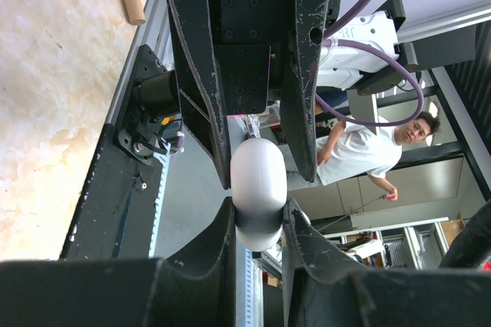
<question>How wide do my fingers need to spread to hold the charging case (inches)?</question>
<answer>0.9 in</answer>
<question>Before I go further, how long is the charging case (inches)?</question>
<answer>2.0 in</answer>
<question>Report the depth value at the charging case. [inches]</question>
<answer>4.9 in</answer>
